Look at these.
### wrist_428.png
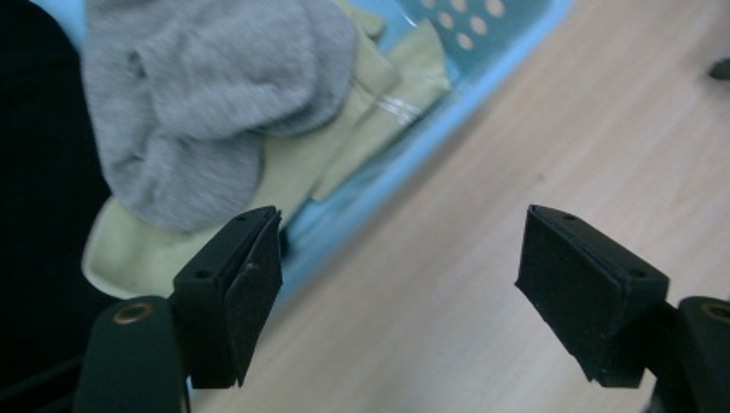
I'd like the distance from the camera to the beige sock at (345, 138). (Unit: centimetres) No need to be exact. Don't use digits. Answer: nineteen centimetres
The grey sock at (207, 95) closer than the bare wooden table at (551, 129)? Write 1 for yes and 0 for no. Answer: 1
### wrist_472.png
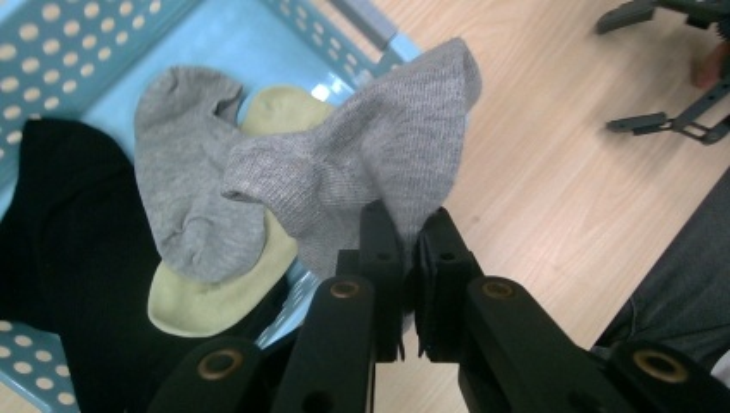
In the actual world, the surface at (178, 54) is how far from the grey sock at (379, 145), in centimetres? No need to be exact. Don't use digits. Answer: twenty-three centimetres
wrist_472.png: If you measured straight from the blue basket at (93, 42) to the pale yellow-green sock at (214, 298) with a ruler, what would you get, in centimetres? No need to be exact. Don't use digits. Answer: eighteen centimetres
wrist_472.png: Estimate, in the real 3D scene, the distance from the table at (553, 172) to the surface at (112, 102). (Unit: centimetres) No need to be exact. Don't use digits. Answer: thirty-four centimetres
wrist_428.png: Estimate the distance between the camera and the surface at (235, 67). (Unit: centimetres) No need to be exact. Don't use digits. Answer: sixteen centimetres
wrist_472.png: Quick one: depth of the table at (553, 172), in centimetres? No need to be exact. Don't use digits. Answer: thirty-one centimetres
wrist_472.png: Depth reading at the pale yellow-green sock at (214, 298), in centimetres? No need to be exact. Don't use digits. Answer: twenty-six centimetres
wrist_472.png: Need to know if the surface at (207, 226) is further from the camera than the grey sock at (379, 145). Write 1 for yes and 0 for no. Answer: 1
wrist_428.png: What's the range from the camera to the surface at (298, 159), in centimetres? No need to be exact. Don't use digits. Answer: nineteen centimetres
